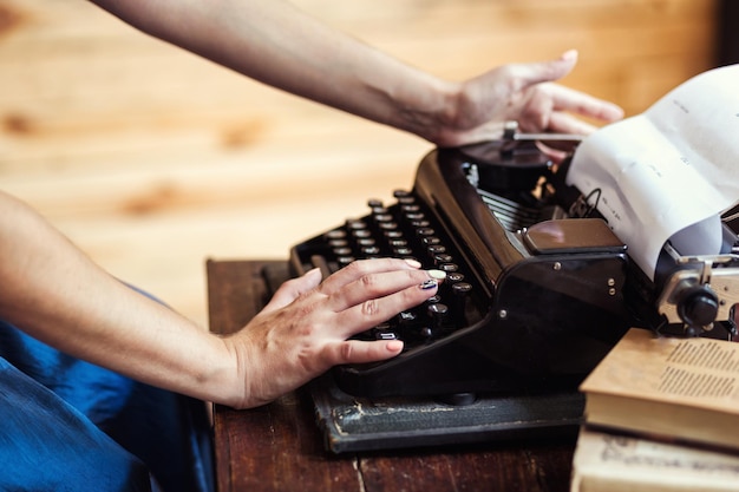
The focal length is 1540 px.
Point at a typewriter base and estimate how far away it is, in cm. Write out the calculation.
Pixel: (432, 414)
Edge pixels: (312, 398), (576, 431)
Size in pixels = sqrt((576 - 312)**2 + (431 - 398)**2) = 266 px
True size ~ 18.6 cm
Distance = focal length * true size / size in pixels = 1540 * 18.6 / 266 = 107.7 cm
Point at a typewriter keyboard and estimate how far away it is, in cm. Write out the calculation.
Pixel: (413, 244)
Edge pixels: (347, 221), (472, 322)
Size in pixels = sqrt((472 - 347)**2 + (322 - 221)**2) = 161 px
True size ~ 13.0 cm
Distance = focal length * true size / size in pixels = 1540 * 13.0 / 161 = 124.3 cm
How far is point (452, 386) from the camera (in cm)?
108.6
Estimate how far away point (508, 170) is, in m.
1.326
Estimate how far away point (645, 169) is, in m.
1.145
